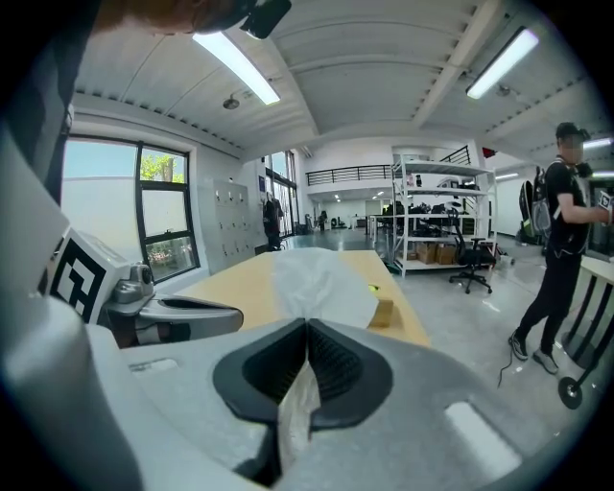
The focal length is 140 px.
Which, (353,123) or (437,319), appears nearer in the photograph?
(437,319)

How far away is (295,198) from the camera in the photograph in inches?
203.60

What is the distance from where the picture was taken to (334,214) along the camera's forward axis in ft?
18.135

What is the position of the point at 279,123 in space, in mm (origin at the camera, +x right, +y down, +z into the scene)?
(-526, -2176, 2084)

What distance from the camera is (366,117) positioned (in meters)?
1.977

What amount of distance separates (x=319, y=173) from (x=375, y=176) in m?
1.943

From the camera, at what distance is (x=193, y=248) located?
218.2 centimetres

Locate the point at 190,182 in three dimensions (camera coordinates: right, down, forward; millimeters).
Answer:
(-2046, -1104, 1974)

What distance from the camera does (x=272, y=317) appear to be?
0.423 m

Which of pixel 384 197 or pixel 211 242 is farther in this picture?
pixel 384 197

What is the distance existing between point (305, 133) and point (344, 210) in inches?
134.14

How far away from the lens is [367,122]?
6.910 ft

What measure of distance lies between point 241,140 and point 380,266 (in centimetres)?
331.9

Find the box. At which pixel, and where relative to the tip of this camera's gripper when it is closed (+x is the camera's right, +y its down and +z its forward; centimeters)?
(384, 312), offset (18.6, 10.4, 20.4)

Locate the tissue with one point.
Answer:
[321,283]

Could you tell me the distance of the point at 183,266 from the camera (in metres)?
2.078

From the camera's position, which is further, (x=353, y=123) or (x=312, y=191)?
(x=312, y=191)

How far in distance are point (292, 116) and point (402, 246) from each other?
3.017m

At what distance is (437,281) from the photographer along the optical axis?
1.734 m
